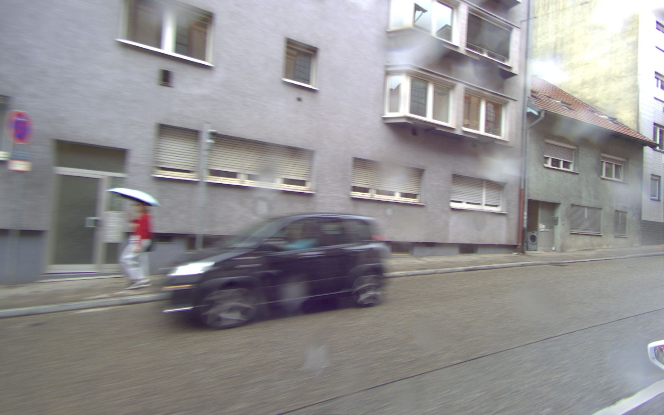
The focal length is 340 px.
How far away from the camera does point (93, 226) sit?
7.35m

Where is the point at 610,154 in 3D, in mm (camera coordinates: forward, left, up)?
(17160, -13896, 2698)

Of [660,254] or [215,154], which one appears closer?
[215,154]

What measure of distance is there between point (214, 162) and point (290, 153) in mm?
2067

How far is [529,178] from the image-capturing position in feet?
46.8

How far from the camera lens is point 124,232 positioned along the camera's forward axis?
7.60 m

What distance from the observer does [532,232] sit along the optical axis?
15301 mm

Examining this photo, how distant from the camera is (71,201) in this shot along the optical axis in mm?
7162

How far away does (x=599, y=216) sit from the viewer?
16534mm

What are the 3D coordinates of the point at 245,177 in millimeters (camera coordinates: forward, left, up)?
(9045, 2357, 815)

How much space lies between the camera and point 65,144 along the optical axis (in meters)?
7.05

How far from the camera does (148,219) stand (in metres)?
6.53

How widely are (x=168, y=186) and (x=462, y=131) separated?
9.53 m

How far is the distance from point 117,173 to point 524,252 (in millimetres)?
13774

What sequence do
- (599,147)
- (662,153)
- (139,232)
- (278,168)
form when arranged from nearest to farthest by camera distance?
(139,232)
(278,168)
(599,147)
(662,153)

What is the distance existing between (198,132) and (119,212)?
8.32 feet

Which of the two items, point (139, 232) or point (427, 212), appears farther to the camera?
point (427, 212)

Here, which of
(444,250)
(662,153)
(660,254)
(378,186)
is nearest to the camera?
(378,186)

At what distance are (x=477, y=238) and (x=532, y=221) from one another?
5.20 metres

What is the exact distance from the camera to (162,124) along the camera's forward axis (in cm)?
806

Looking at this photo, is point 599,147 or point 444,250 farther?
point 599,147

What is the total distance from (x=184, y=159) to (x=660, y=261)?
49.5 feet

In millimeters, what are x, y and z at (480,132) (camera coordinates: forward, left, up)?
(12324, -5277, 2695)
